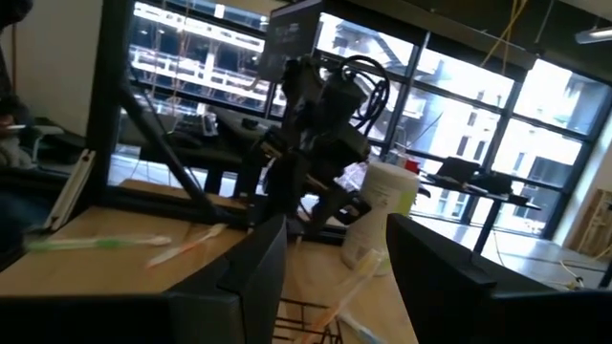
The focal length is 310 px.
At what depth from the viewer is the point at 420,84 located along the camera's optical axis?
388.5 centimetres

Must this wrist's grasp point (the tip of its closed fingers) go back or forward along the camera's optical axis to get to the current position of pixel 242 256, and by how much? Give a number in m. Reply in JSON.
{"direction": "back", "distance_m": 0.037}

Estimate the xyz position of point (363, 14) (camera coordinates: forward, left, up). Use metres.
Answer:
(3.465, -0.578, 1.762)

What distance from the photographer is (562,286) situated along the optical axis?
3.12 metres

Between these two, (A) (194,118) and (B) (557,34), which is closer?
(A) (194,118)

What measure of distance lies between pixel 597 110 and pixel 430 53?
2741 millimetres

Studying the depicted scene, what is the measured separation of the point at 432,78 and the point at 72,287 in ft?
13.66

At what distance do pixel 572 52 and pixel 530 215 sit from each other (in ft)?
7.54

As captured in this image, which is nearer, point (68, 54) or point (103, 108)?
point (103, 108)

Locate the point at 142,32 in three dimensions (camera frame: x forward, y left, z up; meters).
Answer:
(3.221, 1.789, 1.465)

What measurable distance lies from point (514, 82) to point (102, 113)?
4789mm

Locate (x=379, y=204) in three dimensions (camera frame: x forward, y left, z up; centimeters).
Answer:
(59.0, -12.7, -6.5)

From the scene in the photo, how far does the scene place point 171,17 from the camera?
322.6 centimetres

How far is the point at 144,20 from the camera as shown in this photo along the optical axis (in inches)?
125.77

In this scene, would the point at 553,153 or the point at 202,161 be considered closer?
the point at 202,161

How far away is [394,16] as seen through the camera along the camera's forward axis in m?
3.38

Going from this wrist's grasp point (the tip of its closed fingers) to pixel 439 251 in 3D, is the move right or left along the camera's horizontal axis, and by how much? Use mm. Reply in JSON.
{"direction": "right", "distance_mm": 20}

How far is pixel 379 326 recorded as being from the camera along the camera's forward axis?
468 millimetres

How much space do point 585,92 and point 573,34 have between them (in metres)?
0.97

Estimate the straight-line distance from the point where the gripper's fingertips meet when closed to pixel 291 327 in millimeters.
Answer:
359

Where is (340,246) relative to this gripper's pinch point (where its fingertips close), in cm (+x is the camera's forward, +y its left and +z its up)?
(60.5, -5.5, -15.5)

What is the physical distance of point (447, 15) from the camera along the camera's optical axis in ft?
11.27

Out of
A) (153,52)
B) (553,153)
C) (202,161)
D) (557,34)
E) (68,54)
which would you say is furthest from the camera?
(553,153)

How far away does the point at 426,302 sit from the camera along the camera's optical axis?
3.04 inches

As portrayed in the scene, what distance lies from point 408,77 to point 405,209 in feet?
11.75

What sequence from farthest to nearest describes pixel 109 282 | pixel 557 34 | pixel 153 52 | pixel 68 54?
1. pixel 557 34
2. pixel 153 52
3. pixel 68 54
4. pixel 109 282

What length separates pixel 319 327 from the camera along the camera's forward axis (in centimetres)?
29.6
